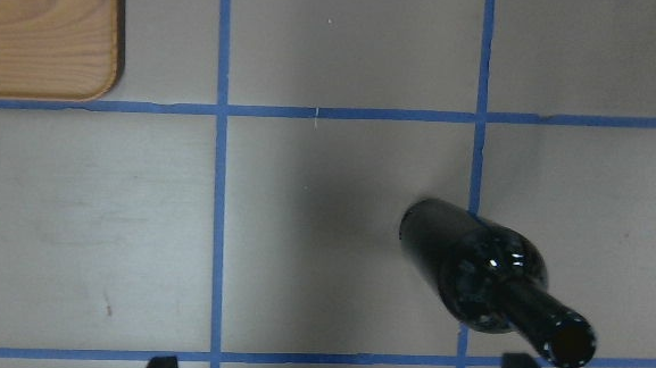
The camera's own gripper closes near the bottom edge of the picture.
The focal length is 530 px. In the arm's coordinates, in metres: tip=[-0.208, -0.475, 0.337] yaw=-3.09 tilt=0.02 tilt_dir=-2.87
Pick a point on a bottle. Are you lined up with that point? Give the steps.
Bottle: pixel (488, 273)
Where the gripper would land: (302, 202)
Error right in the image ≈ 0.111 m
Error up in the image ≈ -0.021 m
Image right, in the arm's axes = (cos(yaw), sin(yaw)) = (cos(-3.09), sin(-3.09)) = (-0.999, -0.052)
Image up, in the arm's axes = (-sin(yaw), cos(yaw)) = (0.052, -0.999)
Move = error right * image right + error up * image up = 0.111 * (-0.999, -0.052) + (-0.021) * (0.052, -0.999) = (-0.112, 0.015) m
New position = tip + move = (-0.208, -0.475) + (-0.112, 0.015) = (-0.320, -0.460) m
Distance to move = sqrt((-0.112)^2 + 0.015^2) = 0.113 m
Lined up (within 0.02 m)? 0.113 >= 0.02, so no
